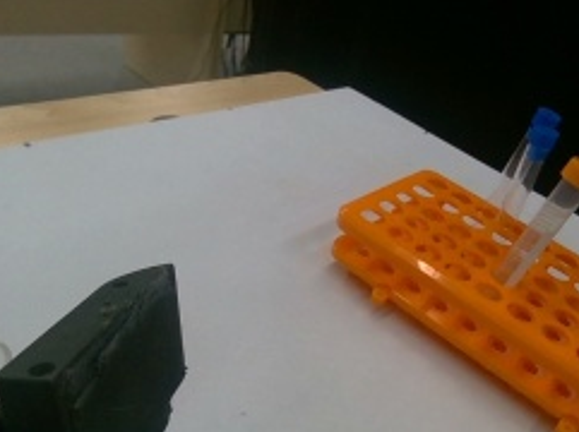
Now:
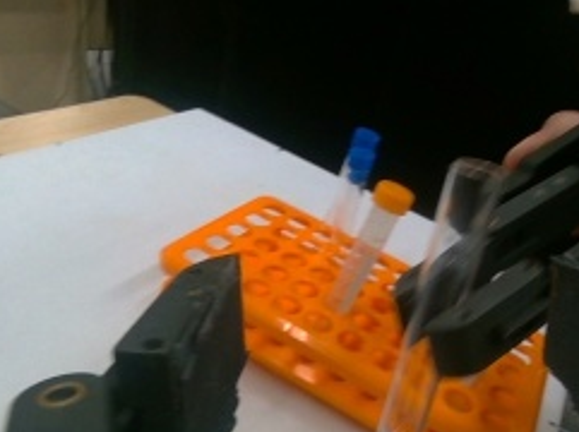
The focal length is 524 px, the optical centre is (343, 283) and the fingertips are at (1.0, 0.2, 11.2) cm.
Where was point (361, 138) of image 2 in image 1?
[544, 116]
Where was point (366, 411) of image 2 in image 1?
[526, 382]
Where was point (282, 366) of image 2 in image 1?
[446, 329]
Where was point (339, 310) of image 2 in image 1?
[507, 283]
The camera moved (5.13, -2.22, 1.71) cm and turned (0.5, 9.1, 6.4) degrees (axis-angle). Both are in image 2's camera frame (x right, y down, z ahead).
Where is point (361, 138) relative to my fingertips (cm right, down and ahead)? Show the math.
Same point in image 1: (544, 116)
Lens distortion: small
Corrected for the turn = (544, 116) rotated by (-0.5, -9.1, -6.4) degrees = (435, 112)
Parallax in x = 435 - 361 = 74 px
Pixels from centre = 435 - 343 = 92 px
Depth = (focal length * move right - pixels from centre * move ahead) / parallax = (524 * 5.13 - 92 * 1.71) / 74 = (2688.12 - 157.32) / 74 = 2530.8 / 74 = 34.2 cm
Right of the camera = (x - centre x) * depth / focal length = (361 - 343) * 34.2 / 524 = 1.2 cm
Down from the camera = (y - centre y) * depth / focal length = (138 - 283) * 34.2 / 524 = -9.5 cm
Offset = (right, down, depth) - fingertips = (1.2, -9.5, 34.2) - (1.0, 0.2, 11.2) = (0.2, -9.7, 23.0) cm
Between the fingers? no
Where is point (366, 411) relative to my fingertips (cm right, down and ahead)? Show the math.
Same point in image 1: (526, 382)
Lens distortion: small
Corrected for the turn = (526, 382) rotated by (-0.5, -9.1, -6.4) degrees = (447, 367)
Parallax in x = 447 - 366 = 81 px
Pixels from centre = 447 - 343 = 104 px
Depth = (focal length * move right - pixels from centre * move ahead) / parallax = (524 * 5.13 - 104 * 1.71) / 81 = (2688.12 - 177.84) / 81 = 2510.28 / 81 = 31.0 cm
Right of the camera = (x - centre x) * depth / focal length = (366 - 343) * 31.0 / 524 = 1.4 cm
Down from the camera = (y - centre y) * depth / focal length = (411 - 283) * 31.0 / 524 = 7.6 cm
Offset = (right, down, depth) - fingertips = (1.4, 7.6, 31.0) - (1.0, 0.2, 11.2) = (0.4, 7.4, 19.8) cm
Between the fingers? no
